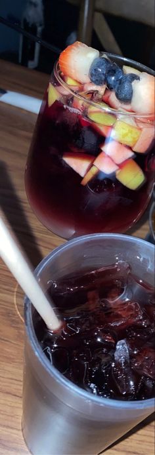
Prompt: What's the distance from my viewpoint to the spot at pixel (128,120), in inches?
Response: Looks like 21.7 inches.

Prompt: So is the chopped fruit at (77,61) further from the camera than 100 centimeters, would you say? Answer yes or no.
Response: no

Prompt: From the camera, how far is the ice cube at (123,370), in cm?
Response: It's roughly 49.5 centimeters from the lens.

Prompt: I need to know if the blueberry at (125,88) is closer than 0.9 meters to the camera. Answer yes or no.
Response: yes

